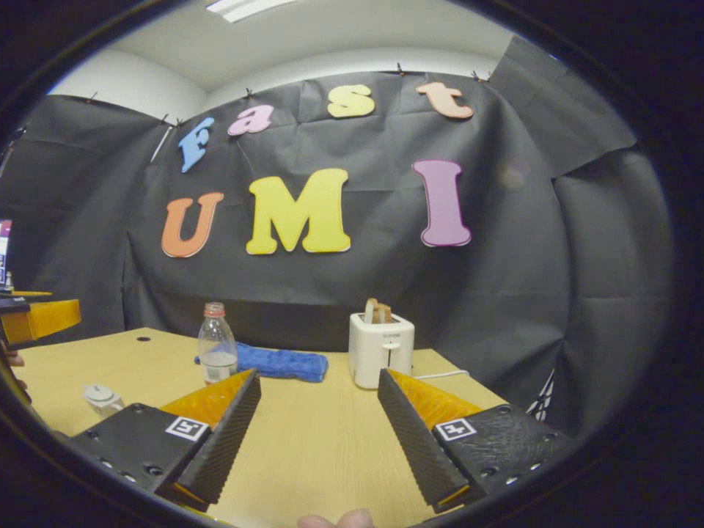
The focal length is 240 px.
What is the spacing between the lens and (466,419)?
0.066m

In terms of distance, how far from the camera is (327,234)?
0.700 m

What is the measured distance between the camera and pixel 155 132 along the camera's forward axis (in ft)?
3.123

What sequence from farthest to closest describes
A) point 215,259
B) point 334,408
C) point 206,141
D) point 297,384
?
1. point 206,141
2. point 215,259
3. point 297,384
4. point 334,408

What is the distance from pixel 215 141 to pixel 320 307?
1066 mm

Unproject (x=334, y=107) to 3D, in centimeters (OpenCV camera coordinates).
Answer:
(-4.6, -77.9, 81.7)

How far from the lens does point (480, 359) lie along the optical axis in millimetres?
575

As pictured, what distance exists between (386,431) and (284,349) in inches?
20.01

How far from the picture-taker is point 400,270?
2.139 feet

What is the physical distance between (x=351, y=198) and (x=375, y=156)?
0.668 feet

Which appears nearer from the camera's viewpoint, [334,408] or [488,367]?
[334,408]

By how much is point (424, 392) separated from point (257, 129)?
1.193 m

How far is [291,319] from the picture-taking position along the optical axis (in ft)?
2.261

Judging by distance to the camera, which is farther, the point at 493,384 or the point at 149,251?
the point at 149,251

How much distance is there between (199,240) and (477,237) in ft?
3.163

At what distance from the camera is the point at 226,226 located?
766 millimetres

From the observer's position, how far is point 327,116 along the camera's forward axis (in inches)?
31.88

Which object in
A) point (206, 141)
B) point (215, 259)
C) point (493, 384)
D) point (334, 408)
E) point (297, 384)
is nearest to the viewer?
point (334, 408)

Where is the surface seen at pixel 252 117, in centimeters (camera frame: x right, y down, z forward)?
(-46.7, -85.0, 89.4)

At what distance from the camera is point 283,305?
2.251 feet

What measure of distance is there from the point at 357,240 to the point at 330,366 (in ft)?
1.337

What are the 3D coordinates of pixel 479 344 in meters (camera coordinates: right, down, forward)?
(0.385, 0.260, 0.584)

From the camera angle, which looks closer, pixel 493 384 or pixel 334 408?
pixel 334 408
